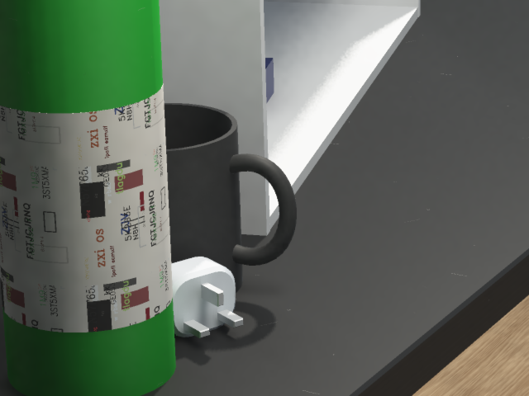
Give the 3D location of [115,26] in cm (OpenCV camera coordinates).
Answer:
(-7.1, -8.2, 105.8)

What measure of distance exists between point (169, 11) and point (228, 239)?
15.3cm

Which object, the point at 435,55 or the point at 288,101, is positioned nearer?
the point at 288,101

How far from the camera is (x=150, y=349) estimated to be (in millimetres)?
1124

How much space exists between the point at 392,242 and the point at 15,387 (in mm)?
282

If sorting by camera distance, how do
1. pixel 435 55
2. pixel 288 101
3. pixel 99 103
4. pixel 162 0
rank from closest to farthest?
pixel 99 103
pixel 162 0
pixel 288 101
pixel 435 55

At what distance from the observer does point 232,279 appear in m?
1.20

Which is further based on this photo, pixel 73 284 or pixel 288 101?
pixel 288 101

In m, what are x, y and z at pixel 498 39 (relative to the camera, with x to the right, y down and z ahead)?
(0.182, -0.124, 1.723)

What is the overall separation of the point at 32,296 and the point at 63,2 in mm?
155

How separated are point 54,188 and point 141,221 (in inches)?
1.93

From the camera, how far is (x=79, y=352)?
1.11 m

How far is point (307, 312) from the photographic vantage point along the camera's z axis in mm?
1223

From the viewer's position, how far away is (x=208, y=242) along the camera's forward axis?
1.22m

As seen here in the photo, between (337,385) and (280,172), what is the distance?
0.14 meters

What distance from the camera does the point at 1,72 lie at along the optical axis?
1073mm

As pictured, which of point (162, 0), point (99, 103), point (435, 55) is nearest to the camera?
point (99, 103)

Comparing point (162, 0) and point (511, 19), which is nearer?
point (162, 0)

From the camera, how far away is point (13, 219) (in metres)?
1.10

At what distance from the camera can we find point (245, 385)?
1.14 meters

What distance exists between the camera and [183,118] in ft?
4.18

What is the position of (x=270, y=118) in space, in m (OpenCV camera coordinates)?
(0.004, -0.055, 1.524)

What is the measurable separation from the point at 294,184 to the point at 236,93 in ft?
0.37
